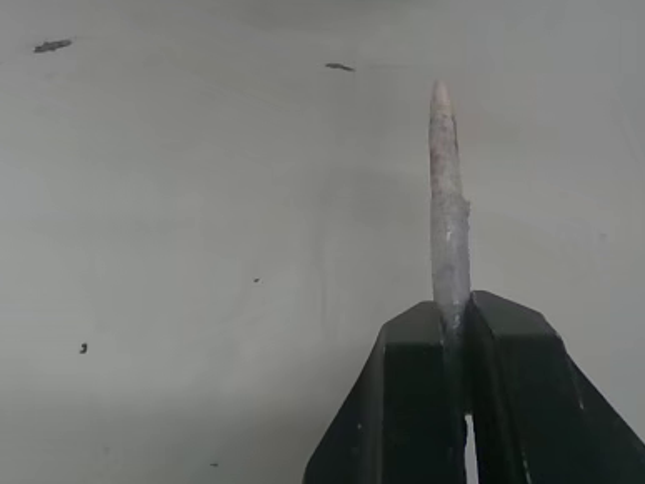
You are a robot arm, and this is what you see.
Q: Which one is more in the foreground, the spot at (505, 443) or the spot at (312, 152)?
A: the spot at (505, 443)
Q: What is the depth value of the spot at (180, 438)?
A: 11.4 cm
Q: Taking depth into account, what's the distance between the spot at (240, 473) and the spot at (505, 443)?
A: 6.1 cm
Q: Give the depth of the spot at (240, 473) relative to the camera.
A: 11.2 cm
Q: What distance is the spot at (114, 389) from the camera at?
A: 11.8 cm
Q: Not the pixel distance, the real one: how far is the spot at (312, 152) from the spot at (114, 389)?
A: 5.9 cm
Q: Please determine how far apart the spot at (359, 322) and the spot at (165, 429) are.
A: 3.8 cm
